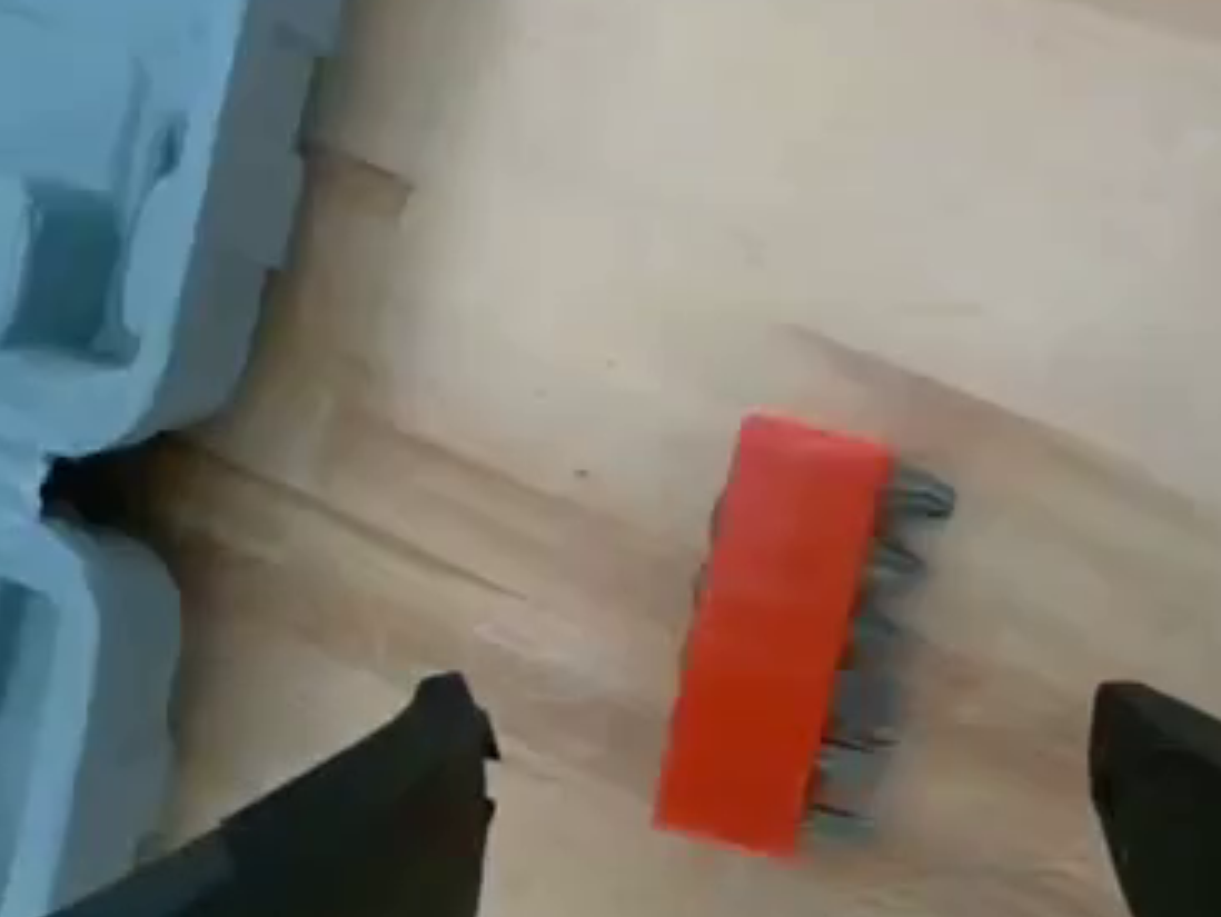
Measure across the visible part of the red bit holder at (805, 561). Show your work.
Actual span ≈ 4.8 cm
Opposite edges: (746, 848), (851, 438)
Span in the image = √((851 - 746)² + (848 - 438)²) = 423 px
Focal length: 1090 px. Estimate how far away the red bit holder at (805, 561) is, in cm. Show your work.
Distance from the camera = focal length × actual span / span in the image = 1090 × 4.8 / 423 = 12.4 cm
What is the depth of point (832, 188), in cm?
12.8
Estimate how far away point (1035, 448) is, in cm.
12.4
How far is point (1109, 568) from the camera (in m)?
0.123
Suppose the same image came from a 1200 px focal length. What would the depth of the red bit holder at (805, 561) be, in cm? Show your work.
Distance from the camera = focal length × actual span / span in the image = 1200 × 4.8 / 423 = 13.6 cm
